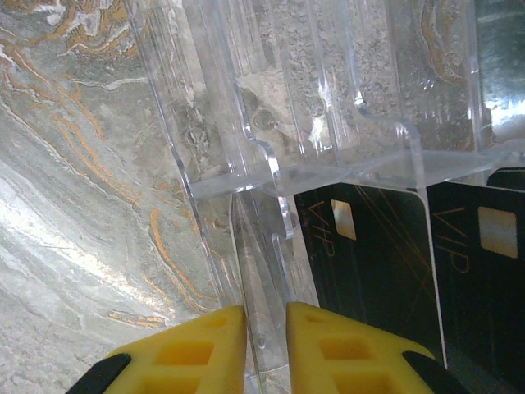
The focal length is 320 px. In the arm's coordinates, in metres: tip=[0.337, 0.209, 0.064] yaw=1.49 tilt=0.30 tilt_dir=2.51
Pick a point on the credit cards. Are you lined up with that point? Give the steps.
Credit cards: pixel (369, 263)
Going straight down, the gripper lands at: (248, 258)
Gap right in the picture: about 0.030 m
Gap up in the picture: about 0.015 m
Picture right, in the arm's axes = (cos(yaw), sin(yaw)) = (cos(1.49), sin(1.49)) = (0.081, 0.997)
Picture up, in the arm's axes = (-sin(yaw), cos(yaw)) = (-0.997, 0.081)
Move = gap right * picture right + gap up * picture up = 0.030 * (0.081, 0.997) + 0.015 * (-0.997, 0.081) = (-0.013, 0.031) m
Goal = tip + move = (0.337, 0.209) + (-0.013, 0.031) = (0.324, 0.240) m
Length of the move = sqrt((-0.013)^2 + 0.031^2) = 0.034 m
Lined up (within 0.02 m)? 0.034 >= 0.02, so no
